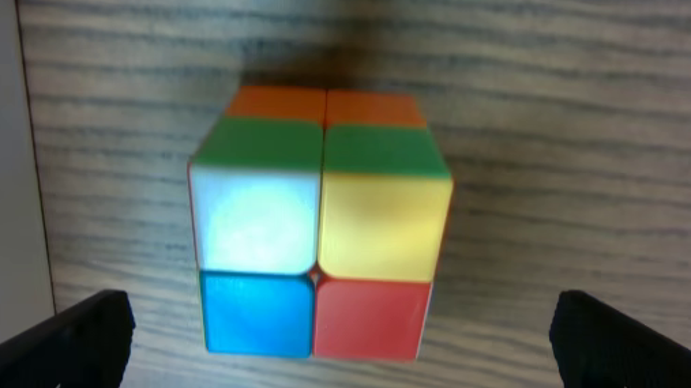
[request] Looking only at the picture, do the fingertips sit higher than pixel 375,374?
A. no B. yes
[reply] B
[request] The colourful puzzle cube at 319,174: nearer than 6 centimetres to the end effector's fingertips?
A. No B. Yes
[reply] B
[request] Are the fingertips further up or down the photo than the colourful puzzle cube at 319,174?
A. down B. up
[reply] A
